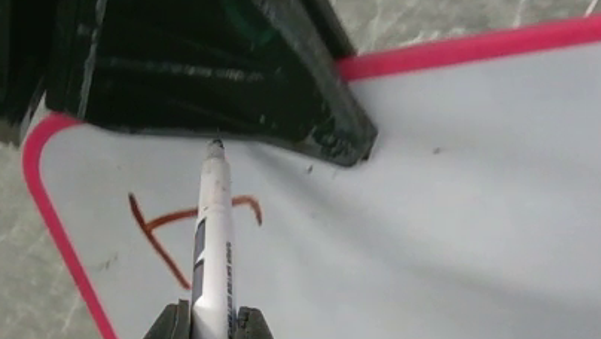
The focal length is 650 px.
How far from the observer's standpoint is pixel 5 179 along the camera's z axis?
19.48 inches

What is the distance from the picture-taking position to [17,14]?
0.129 meters

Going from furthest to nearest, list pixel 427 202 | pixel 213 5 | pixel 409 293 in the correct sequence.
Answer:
pixel 409 293, pixel 427 202, pixel 213 5

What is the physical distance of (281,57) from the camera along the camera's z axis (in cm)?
16.3

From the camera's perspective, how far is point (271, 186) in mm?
205

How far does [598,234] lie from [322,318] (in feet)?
0.312

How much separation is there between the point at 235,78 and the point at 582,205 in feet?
0.353

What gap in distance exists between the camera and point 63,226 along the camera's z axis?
222mm

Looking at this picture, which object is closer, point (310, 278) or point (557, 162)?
point (557, 162)

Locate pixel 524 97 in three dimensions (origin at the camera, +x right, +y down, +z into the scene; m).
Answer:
(0.058, -0.018, 0.179)

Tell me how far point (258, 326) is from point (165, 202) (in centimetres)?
9.7

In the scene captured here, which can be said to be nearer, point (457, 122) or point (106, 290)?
point (457, 122)

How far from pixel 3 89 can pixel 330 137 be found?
86 millimetres

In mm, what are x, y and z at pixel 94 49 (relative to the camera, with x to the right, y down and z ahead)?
(-46, -26, 143)

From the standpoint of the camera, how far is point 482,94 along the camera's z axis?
0.590 feet

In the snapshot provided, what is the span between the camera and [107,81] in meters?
0.158

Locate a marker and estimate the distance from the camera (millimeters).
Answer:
(211,235), 154 millimeters

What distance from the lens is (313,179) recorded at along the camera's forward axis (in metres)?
0.201
